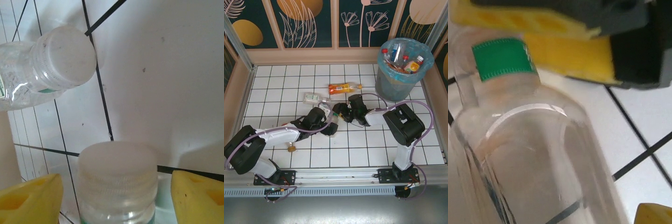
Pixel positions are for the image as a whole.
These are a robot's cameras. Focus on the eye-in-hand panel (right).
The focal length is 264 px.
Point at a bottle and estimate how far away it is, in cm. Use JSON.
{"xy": [544, 178], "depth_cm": 14.8}
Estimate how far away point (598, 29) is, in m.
0.077
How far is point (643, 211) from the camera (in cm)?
8.8
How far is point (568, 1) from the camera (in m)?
0.064
